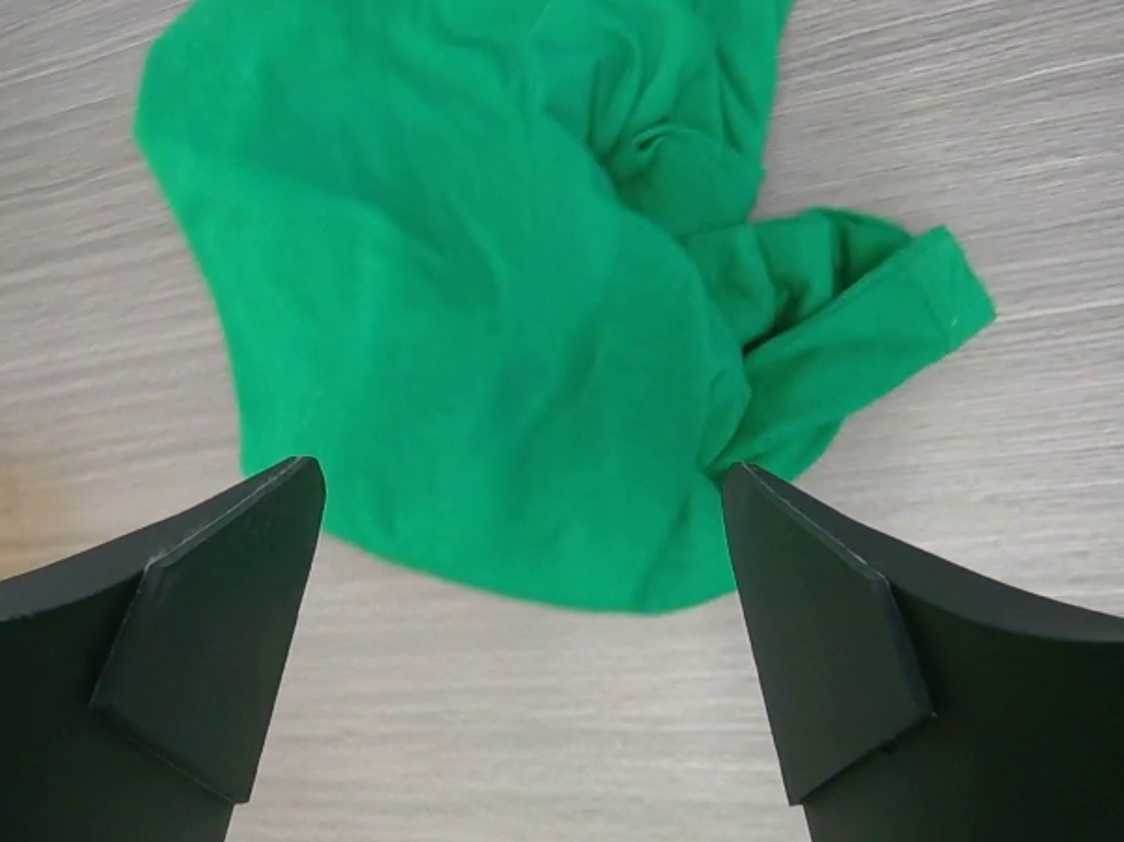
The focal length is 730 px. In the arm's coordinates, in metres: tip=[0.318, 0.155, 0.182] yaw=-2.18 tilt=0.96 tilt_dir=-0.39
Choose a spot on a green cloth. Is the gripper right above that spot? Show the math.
Green cloth: pixel (459, 172)
Spot straight below the gripper: (638, 457)
Gap right in the image ≈ -0.081 m
Gap up in the image ≈ 0.129 m
Image right, in the arm's axes = (cos(yaw), sin(yaw)) = (cos(-2.18), sin(-2.18)) = (-0.572, -0.820)
Image up, in the arm's axes = (-sin(yaw), cos(yaw)) = (0.820, -0.572)
Move = gap right × image right + gap up × image up = -0.081 × (-0.572, -0.820) + 0.129 × (0.820, -0.572) = (0.152, -0.007) m
Target = tip + move = (0.318, 0.155) + (0.152, -0.007) = (0.470, 0.148) m
Distance to move = √(0.152² + (-0.007)²) = 0.152 m
Lined up (within 0.02 m)? 0.152 ≥ 0.02, so no
